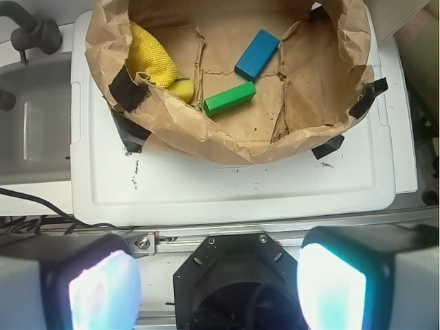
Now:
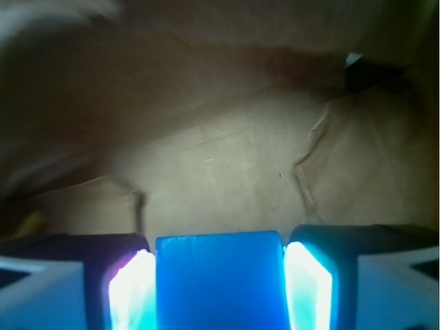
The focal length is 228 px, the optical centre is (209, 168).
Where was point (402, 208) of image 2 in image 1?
[319, 75]
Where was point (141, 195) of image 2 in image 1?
[204, 43]
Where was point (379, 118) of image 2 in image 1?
[318, 35]
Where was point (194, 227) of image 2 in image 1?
[227, 63]
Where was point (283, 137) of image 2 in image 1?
[277, 34]
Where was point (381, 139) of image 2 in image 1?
[317, 44]
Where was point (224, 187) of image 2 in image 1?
[245, 49]
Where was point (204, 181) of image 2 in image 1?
[237, 44]
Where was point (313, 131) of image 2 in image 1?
[290, 34]
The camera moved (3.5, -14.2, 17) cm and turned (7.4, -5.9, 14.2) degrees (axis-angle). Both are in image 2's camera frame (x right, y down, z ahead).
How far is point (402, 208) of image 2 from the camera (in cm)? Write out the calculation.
Same point in image 1: (319, 75)
Lens distortion: too large to triangulate
Estimated depth ≈ 11.9 cm
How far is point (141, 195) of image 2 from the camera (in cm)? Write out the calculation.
Same point in image 1: (204, 43)
Lens distortion: small
Without the rotation = (204, 43) rotated by (-7.4, 5.9, -14.2) degrees = (202, 81)
Disparity in y = 81 − 195 = -114 px
Pixels from centre = 81 − 168 = -87 px
Depth = (focal length × move down − pixels from centre × move ahead) ÷ disparity = (228 × (-14.2) − (-87) × 17) ÷ (-114) = (-3237.6 − (-1479)) ÷ (-114) = -1758.6 ÷ (-114) = 15.4 cm
